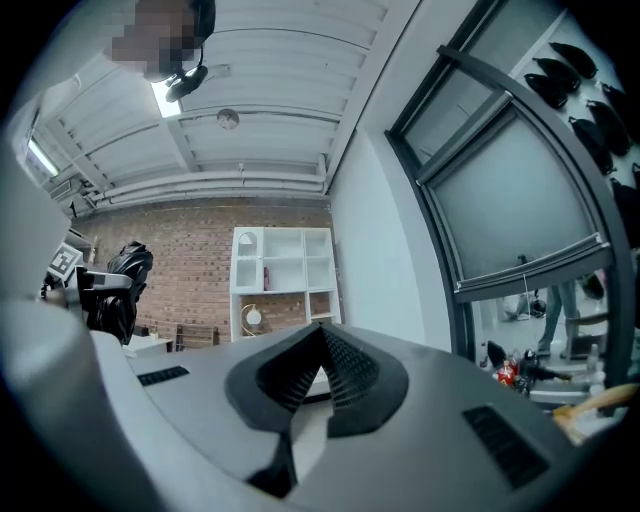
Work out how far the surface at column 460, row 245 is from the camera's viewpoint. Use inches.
31.1 in

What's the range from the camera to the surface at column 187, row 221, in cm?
159.0 cm

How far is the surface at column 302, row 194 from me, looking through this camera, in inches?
82.4 in

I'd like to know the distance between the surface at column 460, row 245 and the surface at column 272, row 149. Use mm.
2185 mm

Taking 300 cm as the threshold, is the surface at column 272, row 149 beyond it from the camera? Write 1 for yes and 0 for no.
0

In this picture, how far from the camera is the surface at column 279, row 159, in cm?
183.0 cm

